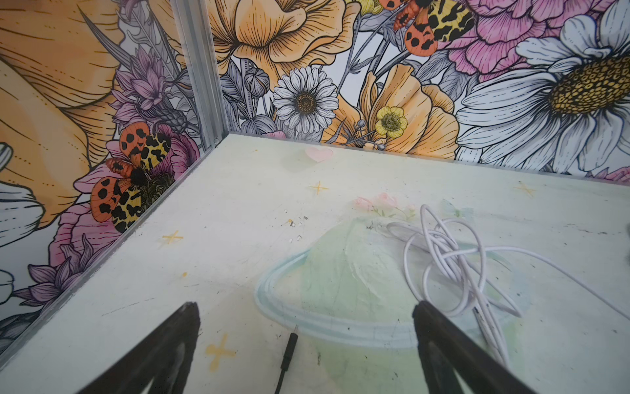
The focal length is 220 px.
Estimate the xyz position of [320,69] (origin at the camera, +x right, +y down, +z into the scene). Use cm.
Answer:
(2.4, -20.2, 39.7)

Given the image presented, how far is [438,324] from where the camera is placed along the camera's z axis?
8.1cm

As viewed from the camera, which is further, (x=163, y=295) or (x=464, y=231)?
(x=464, y=231)

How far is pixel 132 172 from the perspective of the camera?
31.5cm

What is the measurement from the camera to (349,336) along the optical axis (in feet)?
0.613

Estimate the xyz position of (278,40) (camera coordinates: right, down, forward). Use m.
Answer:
(-0.050, -0.241, 0.384)

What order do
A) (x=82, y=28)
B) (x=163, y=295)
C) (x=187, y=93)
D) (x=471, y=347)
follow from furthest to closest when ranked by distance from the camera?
(x=187, y=93)
(x=82, y=28)
(x=163, y=295)
(x=471, y=347)

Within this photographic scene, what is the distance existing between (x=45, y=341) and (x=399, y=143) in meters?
0.519

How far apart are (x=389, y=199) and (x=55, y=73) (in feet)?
1.311

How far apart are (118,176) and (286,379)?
0.308 metres

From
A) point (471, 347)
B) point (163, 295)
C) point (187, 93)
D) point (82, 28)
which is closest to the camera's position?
point (471, 347)

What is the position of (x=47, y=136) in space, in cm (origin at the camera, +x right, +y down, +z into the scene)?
(-25.6, -4.8, 21.7)

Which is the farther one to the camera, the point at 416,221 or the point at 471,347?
the point at 416,221

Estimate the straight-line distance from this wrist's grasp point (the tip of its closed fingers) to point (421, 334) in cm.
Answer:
5.0

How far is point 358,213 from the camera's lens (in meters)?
0.296

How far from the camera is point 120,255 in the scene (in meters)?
0.234

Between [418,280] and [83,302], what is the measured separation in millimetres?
317

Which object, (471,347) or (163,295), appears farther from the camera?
(163,295)

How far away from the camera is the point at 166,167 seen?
37.7cm

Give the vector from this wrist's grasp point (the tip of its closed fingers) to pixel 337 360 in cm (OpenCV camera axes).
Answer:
(2.4, 7.5, 8.0)

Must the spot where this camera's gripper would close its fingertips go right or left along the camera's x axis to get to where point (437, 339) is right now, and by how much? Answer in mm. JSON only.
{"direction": "right", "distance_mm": 48}

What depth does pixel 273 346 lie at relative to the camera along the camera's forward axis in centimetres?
17.9

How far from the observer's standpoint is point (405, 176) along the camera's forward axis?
364 millimetres

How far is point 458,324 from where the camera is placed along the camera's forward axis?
197 mm

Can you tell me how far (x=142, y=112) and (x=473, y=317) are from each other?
45.7 centimetres

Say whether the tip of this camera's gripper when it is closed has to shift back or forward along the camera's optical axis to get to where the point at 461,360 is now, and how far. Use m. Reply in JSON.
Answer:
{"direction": "back", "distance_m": 0.025}

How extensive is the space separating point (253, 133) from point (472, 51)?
16.31 inches
